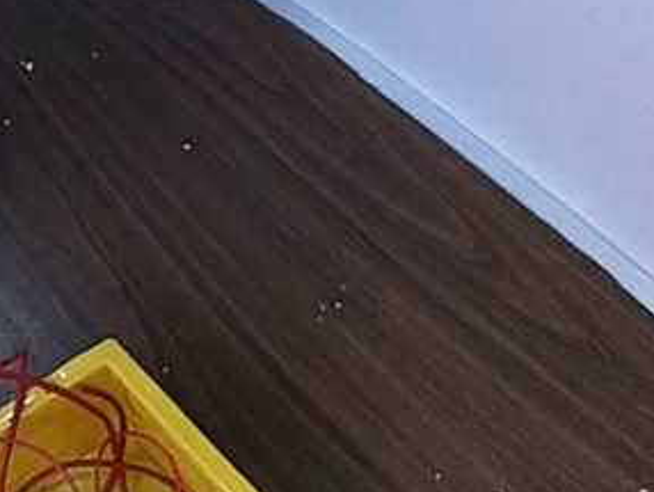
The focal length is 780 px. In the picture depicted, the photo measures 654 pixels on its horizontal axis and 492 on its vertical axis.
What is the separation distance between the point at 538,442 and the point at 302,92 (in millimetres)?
275

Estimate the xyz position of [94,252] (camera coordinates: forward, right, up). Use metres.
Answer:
(0.429, -0.132, -0.005)

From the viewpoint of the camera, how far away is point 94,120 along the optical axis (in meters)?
0.487

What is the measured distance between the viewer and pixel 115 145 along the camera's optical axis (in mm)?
477

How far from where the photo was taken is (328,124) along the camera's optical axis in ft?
1.662

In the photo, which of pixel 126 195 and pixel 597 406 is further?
pixel 126 195

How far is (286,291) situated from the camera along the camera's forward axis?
1.415 ft

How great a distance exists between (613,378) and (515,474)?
0.087 m

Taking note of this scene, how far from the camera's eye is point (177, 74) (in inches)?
20.46

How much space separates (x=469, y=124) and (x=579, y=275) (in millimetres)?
137

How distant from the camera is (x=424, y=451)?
388mm

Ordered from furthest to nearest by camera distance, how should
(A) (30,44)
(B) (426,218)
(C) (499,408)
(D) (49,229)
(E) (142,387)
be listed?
(A) (30,44) > (B) (426,218) > (D) (49,229) > (C) (499,408) > (E) (142,387)

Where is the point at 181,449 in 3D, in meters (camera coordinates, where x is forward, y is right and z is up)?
(0.295, -0.055, -0.081)

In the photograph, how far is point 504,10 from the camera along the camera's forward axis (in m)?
0.454

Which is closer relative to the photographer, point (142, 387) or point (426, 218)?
point (142, 387)

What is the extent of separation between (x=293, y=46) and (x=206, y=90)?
77 millimetres

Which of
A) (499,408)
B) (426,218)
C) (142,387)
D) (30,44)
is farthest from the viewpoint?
(30,44)

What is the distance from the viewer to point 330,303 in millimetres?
432

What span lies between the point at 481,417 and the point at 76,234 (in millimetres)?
250

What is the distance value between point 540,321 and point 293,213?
15.9 cm

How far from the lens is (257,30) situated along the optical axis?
1.816ft

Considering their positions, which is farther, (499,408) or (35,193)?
(35,193)

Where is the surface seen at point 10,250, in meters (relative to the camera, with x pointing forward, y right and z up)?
(0.423, -0.182, -0.005)
